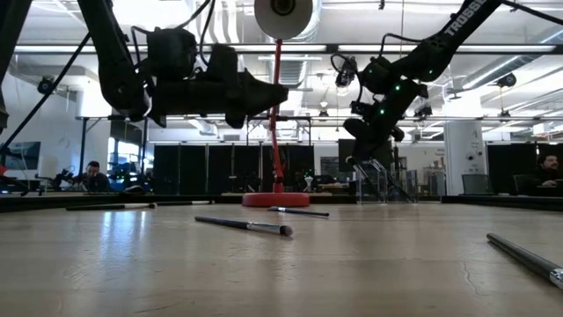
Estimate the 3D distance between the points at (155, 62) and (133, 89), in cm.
5.8
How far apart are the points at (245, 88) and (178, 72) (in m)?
0.119
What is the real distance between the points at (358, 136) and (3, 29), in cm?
59.8
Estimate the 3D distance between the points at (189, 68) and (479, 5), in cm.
51.5
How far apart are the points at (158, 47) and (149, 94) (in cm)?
8.2
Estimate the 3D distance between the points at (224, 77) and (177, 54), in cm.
12.4
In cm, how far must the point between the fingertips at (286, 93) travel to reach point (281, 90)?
1.9
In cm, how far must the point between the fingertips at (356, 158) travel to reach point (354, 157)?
2.1
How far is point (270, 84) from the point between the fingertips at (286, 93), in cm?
3.5
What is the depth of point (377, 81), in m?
0.636
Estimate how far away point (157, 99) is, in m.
0.437
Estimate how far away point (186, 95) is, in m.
0.439
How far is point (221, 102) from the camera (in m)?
0.448
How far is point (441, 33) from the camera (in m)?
0.551
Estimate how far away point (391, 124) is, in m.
0.634
